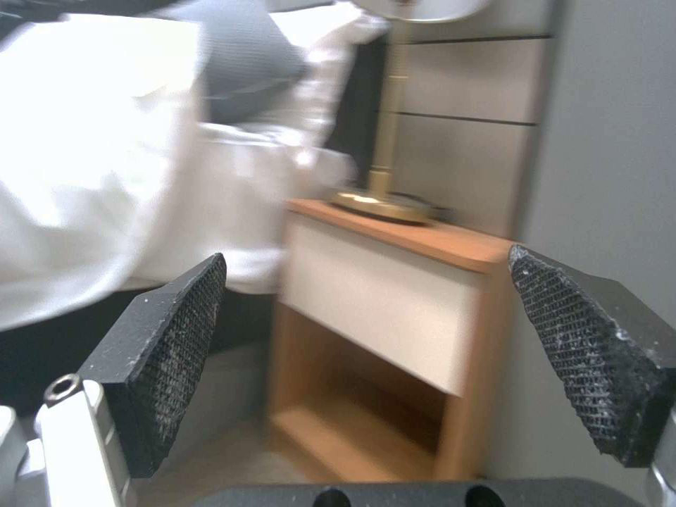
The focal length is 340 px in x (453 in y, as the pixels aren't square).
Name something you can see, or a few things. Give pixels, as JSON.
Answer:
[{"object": "shared orange wooden nightstand", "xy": [394, 310]}]

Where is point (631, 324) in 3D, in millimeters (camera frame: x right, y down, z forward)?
(68, 12, 79)

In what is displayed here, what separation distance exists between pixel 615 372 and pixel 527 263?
0.038m

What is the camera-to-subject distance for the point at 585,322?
0.087 meters

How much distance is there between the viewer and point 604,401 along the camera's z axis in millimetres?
82

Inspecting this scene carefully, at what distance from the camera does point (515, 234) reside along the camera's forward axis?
64.7 cm

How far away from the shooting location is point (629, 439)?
76mm

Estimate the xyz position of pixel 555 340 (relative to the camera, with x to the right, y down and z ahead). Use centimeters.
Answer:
(6.3, 1.9, 9.9)

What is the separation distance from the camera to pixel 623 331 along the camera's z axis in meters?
0.076

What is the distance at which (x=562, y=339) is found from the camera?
9.6cm

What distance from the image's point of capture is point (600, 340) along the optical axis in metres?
0.082

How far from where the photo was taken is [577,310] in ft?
0.293
